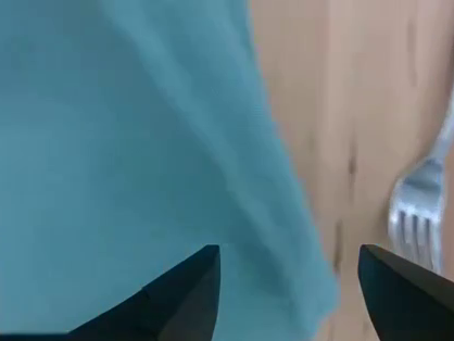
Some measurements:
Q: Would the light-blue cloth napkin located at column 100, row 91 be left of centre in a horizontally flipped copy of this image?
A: no
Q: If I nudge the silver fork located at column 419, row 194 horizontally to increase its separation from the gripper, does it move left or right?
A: right
